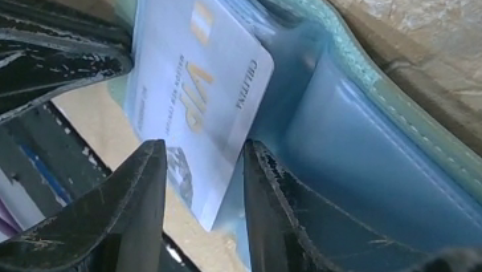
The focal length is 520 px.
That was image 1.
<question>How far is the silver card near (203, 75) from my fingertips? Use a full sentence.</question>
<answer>The silver card near (203, 75) sits 2.2 cm from the gripper's fingertips.</answer>
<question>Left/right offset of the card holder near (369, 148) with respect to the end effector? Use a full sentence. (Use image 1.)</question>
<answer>The lateral offset of the card holder near (369, 148) from the gripper fingertips is 3.7 cm right.</answer>
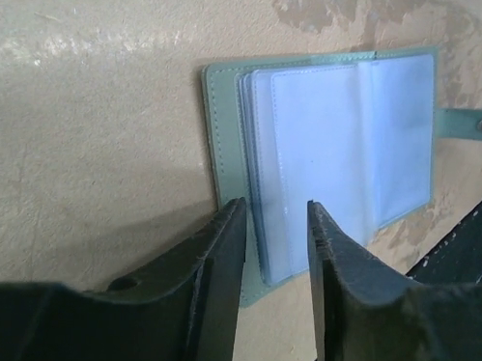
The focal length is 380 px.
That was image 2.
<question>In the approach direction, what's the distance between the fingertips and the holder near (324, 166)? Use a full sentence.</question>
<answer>Along where the gripper points, the separation between its tips and the holder near (324, 166) is 3.1 cm.</answer>
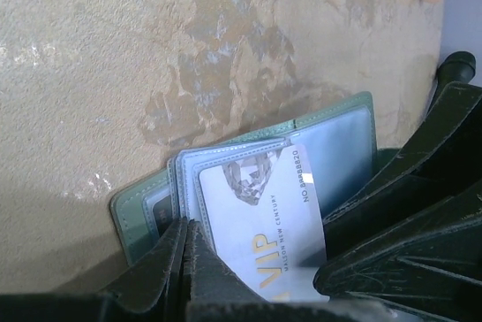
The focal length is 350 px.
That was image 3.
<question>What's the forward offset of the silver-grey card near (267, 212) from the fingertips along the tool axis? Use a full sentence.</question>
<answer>The remaining forward travel before the fingers are even with the silver-grey card near (267, 212) is 0.9 cm.</answer>
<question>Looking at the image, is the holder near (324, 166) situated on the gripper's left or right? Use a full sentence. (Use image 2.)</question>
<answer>With the gripper as reference, the holder near (324, 166) sits to the right.</answer>
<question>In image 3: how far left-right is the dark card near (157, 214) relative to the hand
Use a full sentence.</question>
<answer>The TCP must translate sideways to align with the dark card near (157, 214), by 1.2 cm left.</answer>
